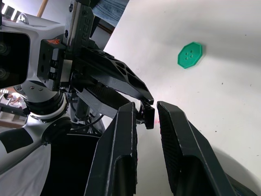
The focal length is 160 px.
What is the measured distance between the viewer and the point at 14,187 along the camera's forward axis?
0.309 metres

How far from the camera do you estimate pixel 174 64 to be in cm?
29.5

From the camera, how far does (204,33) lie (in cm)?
26.4

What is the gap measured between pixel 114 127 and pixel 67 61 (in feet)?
0.284

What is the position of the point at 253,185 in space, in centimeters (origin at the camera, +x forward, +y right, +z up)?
(15.1, 11.7, -8.5)

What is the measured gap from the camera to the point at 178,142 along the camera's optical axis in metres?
0.063

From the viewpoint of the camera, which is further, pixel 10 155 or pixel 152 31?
pixel 152 31

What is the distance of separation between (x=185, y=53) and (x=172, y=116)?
0.755 ft

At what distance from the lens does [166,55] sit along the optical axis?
0.322 m

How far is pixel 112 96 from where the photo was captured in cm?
13.8

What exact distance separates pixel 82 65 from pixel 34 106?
192mm

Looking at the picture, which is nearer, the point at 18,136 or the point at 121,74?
the point at 121,74

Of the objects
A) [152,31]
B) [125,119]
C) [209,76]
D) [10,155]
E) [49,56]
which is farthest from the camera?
[152,31]

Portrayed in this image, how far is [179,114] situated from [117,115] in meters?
0.030

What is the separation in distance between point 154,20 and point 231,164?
0.370 meters

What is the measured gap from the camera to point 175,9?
35.4 centimetres

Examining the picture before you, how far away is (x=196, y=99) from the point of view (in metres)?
0.234

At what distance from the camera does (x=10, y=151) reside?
28.7 cm

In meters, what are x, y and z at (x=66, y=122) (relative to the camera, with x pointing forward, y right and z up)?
(0.329, -0.132, -0.052)

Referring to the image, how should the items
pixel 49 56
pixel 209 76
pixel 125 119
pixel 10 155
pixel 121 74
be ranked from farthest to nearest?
1. pixel 10 155
2. pixel 209 76
3. pixel 49 56
4. pixel 121 74
5. pixel 125 119

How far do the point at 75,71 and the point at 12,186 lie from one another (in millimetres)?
316

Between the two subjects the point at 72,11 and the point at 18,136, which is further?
the point at 18,136

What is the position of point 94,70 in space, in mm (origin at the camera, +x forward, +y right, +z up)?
(123, -28, 20)
